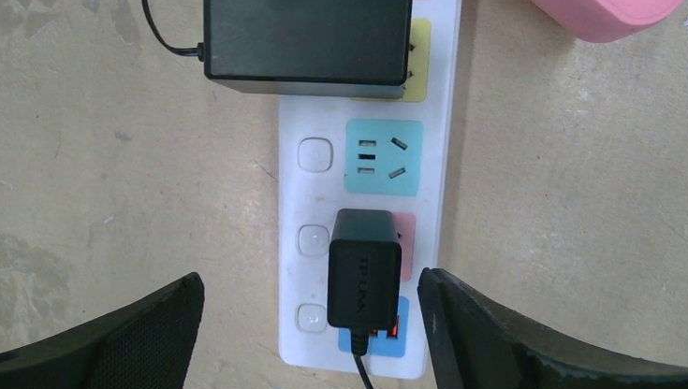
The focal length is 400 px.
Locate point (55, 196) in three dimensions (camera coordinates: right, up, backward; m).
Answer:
(-0.182, -0.002, -0.249)

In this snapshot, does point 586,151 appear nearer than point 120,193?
Yes

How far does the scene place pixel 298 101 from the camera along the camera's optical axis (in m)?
0.185

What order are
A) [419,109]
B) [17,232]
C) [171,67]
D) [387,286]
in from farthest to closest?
1. [17,232]
2. [171,67]
3. [419,109]
4. [387,286]

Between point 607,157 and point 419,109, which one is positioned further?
point 607,157

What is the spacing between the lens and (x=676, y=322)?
208 mm

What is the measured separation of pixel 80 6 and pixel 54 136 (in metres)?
0.077

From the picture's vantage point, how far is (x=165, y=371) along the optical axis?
0.112 meters

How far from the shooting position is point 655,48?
0.186 m

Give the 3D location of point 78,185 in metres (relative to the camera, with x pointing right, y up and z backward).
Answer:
(-0.164, 0.005, -0.245)

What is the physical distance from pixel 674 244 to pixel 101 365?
0.248m

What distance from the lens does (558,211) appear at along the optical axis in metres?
0.206

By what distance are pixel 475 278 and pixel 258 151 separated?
5.44 inches

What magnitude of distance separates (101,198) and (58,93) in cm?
6.6

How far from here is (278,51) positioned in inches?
5.37

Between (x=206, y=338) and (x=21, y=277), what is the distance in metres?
0.136

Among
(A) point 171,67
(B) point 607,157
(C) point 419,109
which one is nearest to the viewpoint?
(C) point 419,109

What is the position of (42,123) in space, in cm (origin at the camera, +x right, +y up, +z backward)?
(-18.2, 4.3, -24.0)

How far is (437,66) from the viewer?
0.569 ft

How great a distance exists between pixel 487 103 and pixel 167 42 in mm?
172

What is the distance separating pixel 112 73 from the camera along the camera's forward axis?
0.228 metres

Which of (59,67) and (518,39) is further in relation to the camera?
(59,67)

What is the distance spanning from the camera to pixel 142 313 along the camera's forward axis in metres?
0.103
